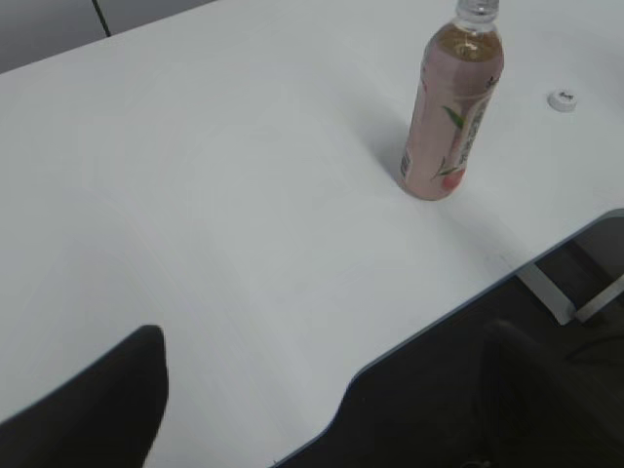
[request] Check: the spot at x=87, y=156 nearer than 80 centimetres to camera?
[reply] Yes
[request] how much farther is the spot at x=552, y=16 compared to the spot at x=70, y=395
In centimetres, please.
[reply] 56.3 centimetres
[request] Distance of the spot at x=293, y=133 from the lens in centimetres?
[reply] 53.4 centimetres
